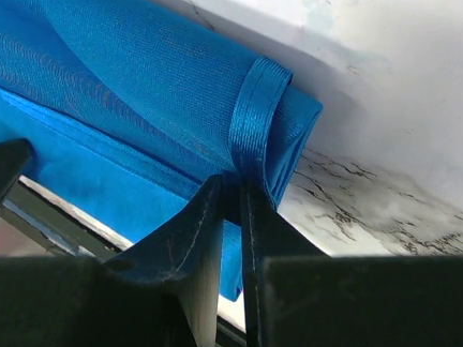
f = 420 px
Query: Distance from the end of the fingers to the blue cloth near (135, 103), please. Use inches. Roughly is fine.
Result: 2 inches
